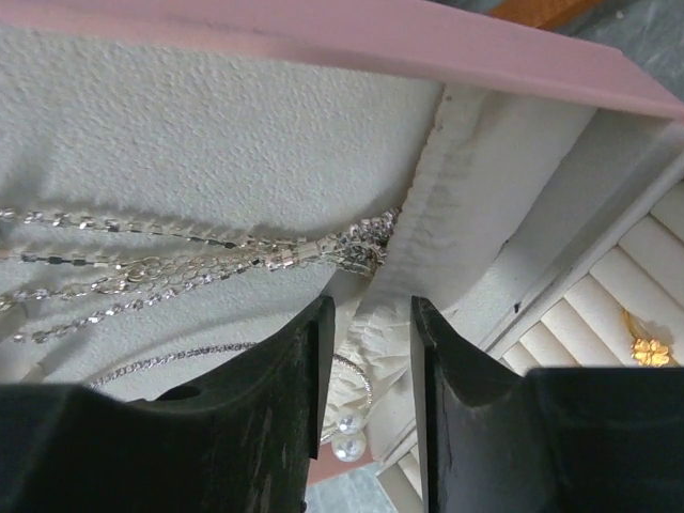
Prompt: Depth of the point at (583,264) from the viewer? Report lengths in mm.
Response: 130 millimeters

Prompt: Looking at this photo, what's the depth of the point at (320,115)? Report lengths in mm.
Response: 99 millimeters

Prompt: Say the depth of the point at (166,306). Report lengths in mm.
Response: 133 millimeters

